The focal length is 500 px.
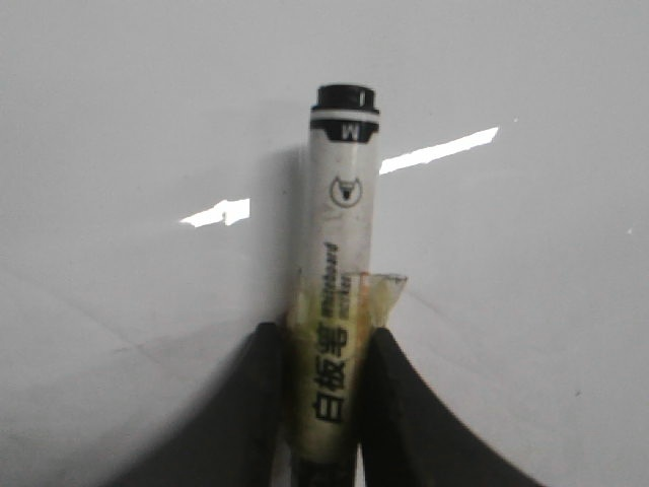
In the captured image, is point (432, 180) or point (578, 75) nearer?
point (432, 180)

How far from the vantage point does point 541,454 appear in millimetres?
167

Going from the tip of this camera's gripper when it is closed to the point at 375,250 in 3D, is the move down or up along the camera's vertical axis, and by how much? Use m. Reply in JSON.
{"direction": "up", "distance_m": 0.026}

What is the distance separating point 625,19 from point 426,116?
87 millimetres

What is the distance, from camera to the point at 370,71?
5.08 inches

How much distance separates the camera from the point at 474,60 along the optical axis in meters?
0.14

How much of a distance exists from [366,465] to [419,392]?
28mm

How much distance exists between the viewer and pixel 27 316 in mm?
100

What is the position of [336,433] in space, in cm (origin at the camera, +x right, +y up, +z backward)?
(0.2, -4.2, -10.0)

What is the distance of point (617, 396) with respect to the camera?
180 mm

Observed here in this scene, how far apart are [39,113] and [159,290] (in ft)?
0.14

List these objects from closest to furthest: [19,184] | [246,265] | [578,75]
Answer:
[19,184] < [246,265] < [578,75]

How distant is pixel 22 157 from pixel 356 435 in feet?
0.28

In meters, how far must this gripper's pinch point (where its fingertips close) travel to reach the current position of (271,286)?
0.02

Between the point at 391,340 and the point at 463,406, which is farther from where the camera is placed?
the point at 463,406

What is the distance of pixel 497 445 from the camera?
0.16 metres

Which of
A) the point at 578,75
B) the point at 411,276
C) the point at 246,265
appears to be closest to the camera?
the point at 246,265

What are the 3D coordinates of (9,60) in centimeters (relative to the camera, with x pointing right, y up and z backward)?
(-6.0, 3.1, -9.6)

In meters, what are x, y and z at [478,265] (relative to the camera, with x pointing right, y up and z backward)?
(0.046, -0.013, -0.149)

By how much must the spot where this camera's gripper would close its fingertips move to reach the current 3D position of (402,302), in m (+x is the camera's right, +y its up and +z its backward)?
(0.022, 0.011, -0.022)

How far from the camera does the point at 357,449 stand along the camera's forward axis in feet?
0.34

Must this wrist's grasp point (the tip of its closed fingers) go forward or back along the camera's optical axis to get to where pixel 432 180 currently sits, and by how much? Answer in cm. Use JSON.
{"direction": "forward", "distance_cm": 2.4}

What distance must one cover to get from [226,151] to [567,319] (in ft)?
0.41

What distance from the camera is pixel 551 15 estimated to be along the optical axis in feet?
0.50

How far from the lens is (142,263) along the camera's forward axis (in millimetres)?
108

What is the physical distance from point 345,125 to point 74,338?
0.231ft
